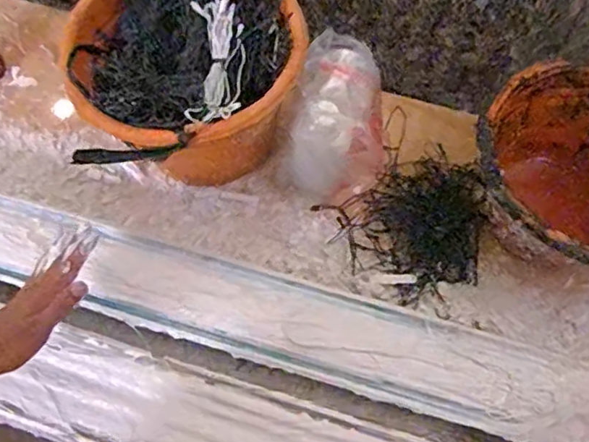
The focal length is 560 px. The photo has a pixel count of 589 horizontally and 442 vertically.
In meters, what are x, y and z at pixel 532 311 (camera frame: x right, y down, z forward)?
(0.315, 0.122, 0.729)

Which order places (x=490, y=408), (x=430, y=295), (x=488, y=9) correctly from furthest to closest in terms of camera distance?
(x=488, y=9) > (x=430, y=295) > (x=490, y=408)

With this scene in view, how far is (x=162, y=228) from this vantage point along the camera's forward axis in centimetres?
77.9

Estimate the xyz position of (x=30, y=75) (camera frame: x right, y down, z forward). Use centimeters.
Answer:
(-41.6, -22.5, 90.0)

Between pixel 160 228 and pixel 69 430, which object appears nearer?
pixel 69 430

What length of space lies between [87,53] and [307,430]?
516mm

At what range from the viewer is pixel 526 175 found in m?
0.777

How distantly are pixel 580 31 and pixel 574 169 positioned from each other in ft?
2.039

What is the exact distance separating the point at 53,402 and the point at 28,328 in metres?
0.152

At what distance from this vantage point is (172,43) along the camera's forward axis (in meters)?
0.677

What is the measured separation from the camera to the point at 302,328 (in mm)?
684

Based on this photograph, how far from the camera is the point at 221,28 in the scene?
0.680 meters

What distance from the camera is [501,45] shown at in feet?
4.219

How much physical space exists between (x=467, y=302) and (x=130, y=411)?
17.43 inches

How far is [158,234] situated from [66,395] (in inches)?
9.46

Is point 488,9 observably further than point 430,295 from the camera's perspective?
Yes

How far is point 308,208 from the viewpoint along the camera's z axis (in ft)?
2.615

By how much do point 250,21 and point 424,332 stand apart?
1.425 feet

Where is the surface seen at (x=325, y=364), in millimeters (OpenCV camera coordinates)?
(38, 175, 662)

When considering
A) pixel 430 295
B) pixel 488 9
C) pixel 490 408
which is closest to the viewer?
pixel 490 408

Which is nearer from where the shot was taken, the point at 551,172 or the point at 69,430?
the point at 69,430

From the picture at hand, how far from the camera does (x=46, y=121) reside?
2.790ft

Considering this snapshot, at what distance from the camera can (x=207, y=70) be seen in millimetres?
681
